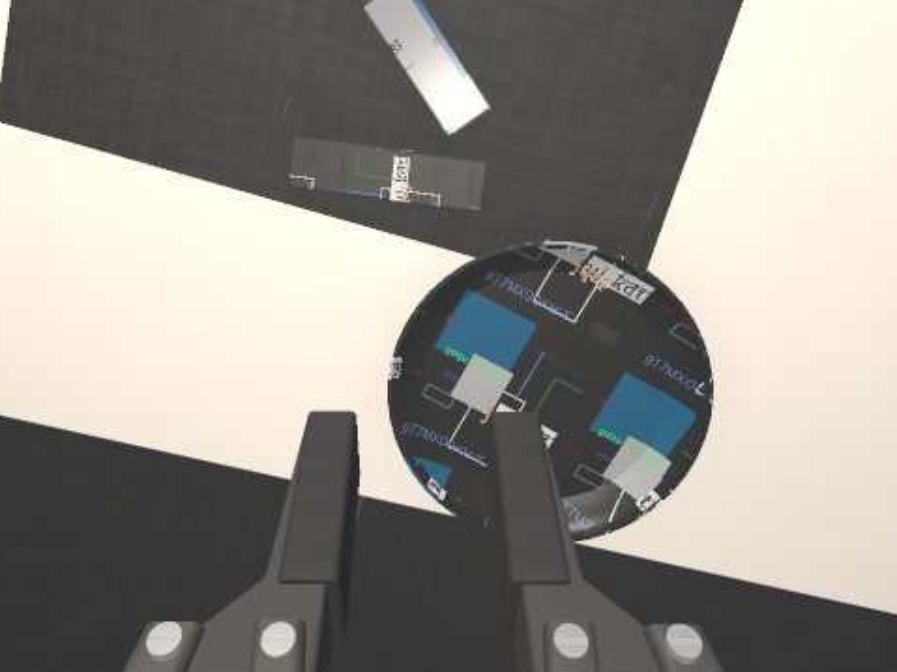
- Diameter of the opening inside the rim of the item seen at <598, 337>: 20.8 cm
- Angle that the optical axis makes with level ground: 73 degrees
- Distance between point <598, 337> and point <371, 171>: 18.7 cm
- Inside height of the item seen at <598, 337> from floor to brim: 1.9 cm
